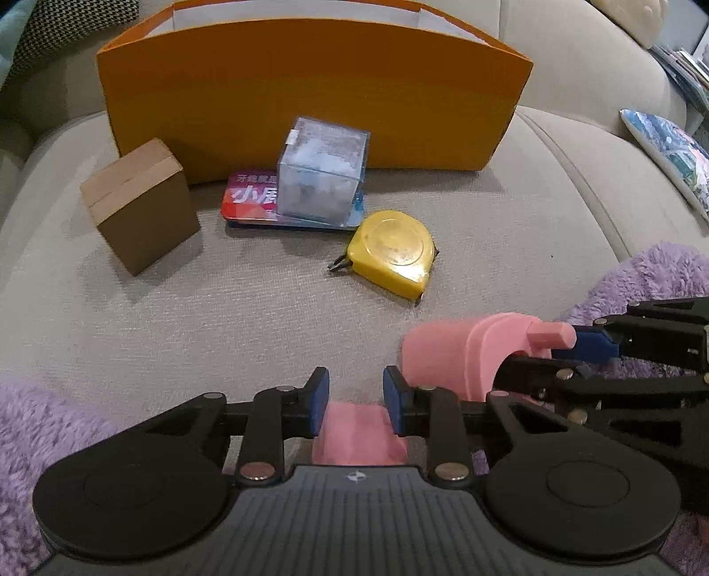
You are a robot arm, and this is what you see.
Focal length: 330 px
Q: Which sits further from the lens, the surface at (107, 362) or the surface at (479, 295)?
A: The surface at (479, 295)
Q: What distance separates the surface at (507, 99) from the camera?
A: 202 mm
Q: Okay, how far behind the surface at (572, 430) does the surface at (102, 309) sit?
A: 99 mm
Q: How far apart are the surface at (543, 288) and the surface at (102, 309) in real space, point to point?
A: 320 mm
